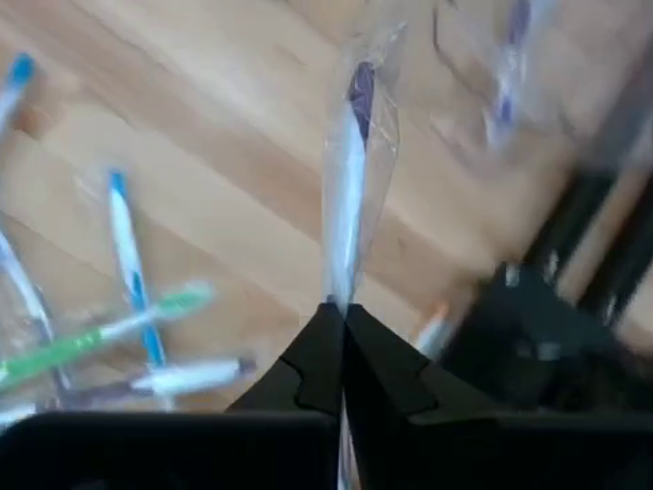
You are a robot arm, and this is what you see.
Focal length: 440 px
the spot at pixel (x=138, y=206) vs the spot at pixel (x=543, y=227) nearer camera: the spot at pixel (x=138, y=206)
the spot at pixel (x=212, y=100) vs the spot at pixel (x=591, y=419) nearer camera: the spot at pixel (x=591, y=419)
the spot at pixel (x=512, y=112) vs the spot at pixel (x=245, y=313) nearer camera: the spot at pixel (x=245, y=313)
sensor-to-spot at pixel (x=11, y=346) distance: 9.3 inches
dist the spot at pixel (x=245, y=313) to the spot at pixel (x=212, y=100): 5.2 inches
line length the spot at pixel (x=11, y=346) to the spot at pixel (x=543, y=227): 13.6 inches
